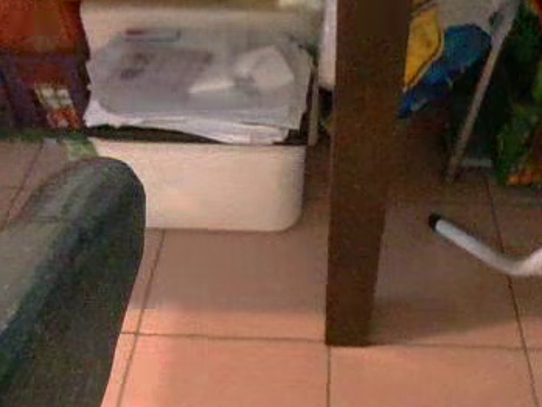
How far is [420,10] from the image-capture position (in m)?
0.765

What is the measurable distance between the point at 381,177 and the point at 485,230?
0.448m

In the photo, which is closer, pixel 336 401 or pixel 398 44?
pixel 398 44

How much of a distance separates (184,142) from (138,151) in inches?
2.92

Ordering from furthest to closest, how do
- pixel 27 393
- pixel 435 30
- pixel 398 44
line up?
pixel 435 30
pixel 398 44
pixel 27 393

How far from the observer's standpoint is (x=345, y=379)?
2.858 feet

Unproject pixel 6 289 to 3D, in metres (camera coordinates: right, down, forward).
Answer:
(-0.027, 0.009, 0.067)

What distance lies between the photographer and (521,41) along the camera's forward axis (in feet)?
2.907

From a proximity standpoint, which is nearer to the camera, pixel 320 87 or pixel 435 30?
pixel 435 30

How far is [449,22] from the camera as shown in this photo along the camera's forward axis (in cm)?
75.4

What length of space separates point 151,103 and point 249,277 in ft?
1.000

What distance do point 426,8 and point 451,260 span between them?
16.26 inches

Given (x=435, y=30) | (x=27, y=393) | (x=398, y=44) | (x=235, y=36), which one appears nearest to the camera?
(x=27, y=393)

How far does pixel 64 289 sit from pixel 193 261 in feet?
3.102

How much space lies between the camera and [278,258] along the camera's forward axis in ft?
3.291

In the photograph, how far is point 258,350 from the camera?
906 mm

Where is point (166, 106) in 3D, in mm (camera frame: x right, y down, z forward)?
(-143, -135, 873)

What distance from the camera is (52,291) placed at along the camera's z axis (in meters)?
0.068

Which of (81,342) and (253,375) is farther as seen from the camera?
(253,375)

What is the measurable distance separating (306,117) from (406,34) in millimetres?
373

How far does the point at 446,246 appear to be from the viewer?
1.007 meters

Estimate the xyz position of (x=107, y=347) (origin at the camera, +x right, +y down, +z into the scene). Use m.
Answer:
(-0.022, 0.019, 0.087)

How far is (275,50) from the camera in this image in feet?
2.967
